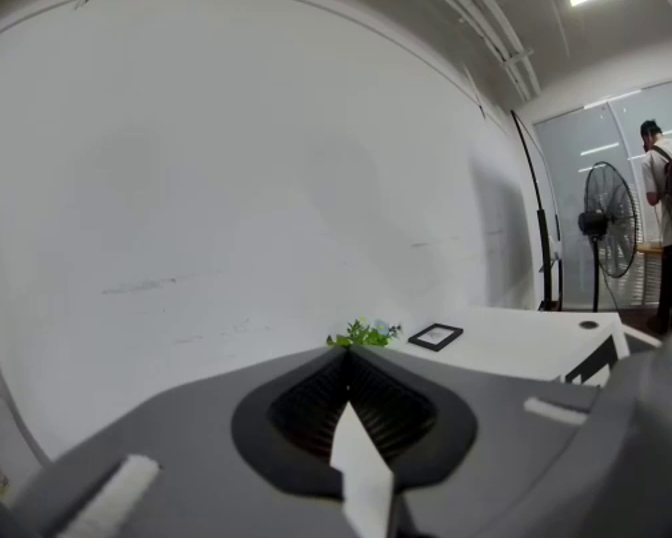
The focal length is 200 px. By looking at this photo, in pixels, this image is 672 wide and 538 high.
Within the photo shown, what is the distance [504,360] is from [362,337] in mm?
371

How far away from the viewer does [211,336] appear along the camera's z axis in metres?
0.359

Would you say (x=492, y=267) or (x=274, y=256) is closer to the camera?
(x=274, y=256)

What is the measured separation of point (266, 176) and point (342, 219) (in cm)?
21.0

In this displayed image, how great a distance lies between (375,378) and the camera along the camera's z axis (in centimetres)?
8.7

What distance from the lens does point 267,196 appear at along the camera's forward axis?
0.410 metres

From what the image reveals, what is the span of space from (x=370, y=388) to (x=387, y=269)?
19.72 inches

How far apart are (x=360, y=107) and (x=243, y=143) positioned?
0.410 meters

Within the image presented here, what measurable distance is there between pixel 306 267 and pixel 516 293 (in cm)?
165.4

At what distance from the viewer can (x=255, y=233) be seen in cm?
40.0

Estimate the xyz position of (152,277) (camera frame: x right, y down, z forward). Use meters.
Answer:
(-0.348, 0.024, 0.306)

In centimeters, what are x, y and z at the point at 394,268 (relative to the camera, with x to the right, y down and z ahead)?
(17.2, -0.1, 58.4)

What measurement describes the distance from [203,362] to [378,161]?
68.8 centimetres

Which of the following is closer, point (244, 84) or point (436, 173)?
point (244, 84)

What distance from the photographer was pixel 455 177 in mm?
781

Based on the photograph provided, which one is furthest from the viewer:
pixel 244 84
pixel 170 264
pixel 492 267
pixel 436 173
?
pixel 492 267

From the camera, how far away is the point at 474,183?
2.893 feet

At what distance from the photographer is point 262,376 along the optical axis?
77mm

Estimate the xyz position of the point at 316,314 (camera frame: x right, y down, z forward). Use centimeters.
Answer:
(-4.5, 10.9, 46.7)

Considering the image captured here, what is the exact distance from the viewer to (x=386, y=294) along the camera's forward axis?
56.8 centimetres

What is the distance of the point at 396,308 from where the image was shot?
0.589m

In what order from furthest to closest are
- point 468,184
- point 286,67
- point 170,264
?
1. point 468,184
2. point 286,67
3. point 170,264

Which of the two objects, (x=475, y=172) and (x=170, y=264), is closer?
(x=170, y=264)
